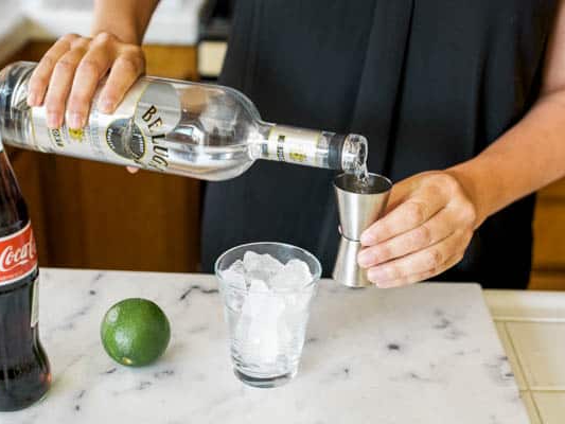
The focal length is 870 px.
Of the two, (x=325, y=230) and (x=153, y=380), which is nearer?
(x=153, y=380)

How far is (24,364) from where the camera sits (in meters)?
0.80

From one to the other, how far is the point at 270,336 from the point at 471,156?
0.50m

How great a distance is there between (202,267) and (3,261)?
614 millimetres

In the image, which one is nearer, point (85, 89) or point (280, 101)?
point (85, 89)

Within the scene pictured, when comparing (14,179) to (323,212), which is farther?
(323,212)

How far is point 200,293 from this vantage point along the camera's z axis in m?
0.98

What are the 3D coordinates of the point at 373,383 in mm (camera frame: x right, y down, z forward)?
(89, 166, 840)

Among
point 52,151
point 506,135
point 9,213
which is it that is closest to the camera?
point 9,213

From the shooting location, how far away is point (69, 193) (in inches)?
81.1

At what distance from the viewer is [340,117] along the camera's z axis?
120cm

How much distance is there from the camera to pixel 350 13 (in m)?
1.14

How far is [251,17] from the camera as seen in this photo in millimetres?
1192

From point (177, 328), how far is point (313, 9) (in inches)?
18.8

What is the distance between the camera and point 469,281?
4.05 feet

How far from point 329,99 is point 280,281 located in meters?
0.43

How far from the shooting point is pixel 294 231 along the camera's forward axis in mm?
1272

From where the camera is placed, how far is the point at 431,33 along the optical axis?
3.69ft

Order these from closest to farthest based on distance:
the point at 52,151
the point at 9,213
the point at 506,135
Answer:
the point at 9,213 → the point at 52,151 → the point at 506,135

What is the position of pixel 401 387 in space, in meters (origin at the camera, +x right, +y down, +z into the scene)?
(0.11, 0.17, 0.84)

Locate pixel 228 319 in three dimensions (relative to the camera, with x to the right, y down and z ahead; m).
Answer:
(-0.05, 0.10, 0.84)

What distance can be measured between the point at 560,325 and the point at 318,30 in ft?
1.61

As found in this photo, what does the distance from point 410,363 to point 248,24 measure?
553 mm
